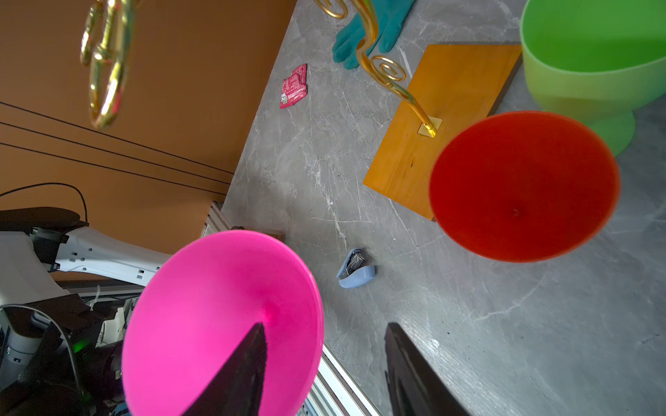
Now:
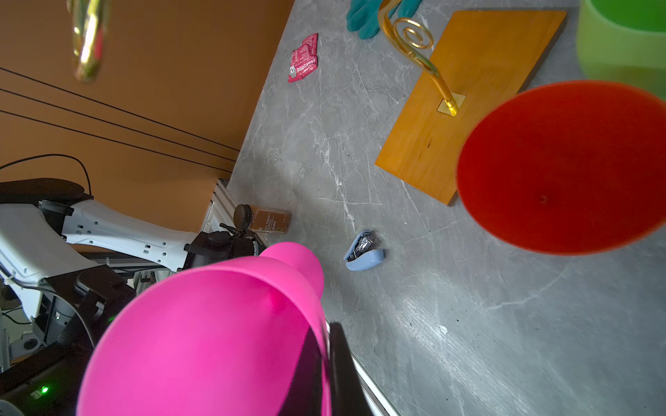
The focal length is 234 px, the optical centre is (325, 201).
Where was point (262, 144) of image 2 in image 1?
[255, 166]
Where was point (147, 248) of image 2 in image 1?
[141, 273]
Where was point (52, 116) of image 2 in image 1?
[49, 146]
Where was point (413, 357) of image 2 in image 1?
hidden
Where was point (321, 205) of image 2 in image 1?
[313, 224]
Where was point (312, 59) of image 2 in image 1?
[302, 87]
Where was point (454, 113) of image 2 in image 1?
[433, 135]
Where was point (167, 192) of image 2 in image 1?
[161, 217]
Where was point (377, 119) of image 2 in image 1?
[364, 141]
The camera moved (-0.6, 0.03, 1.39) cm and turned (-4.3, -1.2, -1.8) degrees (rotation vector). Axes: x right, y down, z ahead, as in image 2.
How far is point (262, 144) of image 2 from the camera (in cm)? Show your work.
In image 1: (255, 166)
Lens distortion: small
With the camera's turn undone = (255, 166) rotated by (4.3, 1.2, 1.8) degrees = (261, 146)
Shift in y = 146 − 144 = 2 px, too small to triangulate
Estimated depth ≈ 61.4 cm
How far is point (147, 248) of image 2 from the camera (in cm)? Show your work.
In image 1: (141, 273)
Lens distortion: small
With the camera's turn undone = (141, 273) rotated by (4.3, 1.2, 1.8) degrees = (150, 248)
Shift in x = 150 − 147 = 3 px, too small to triangulate
Estimated depth ≈ 42.3 cm
